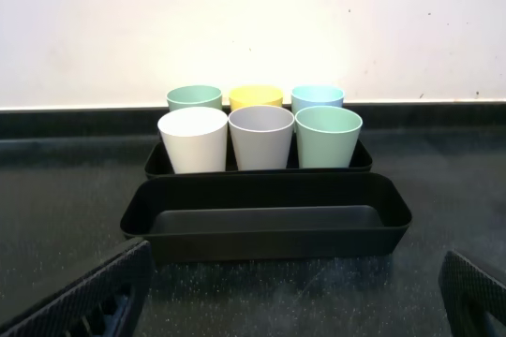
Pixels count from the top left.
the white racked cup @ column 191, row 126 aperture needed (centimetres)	6.6
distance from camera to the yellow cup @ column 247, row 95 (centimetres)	42.7
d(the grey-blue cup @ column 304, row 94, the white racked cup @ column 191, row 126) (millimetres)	170
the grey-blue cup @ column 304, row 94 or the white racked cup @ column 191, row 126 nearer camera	white racked cup
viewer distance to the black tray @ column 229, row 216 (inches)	13.1
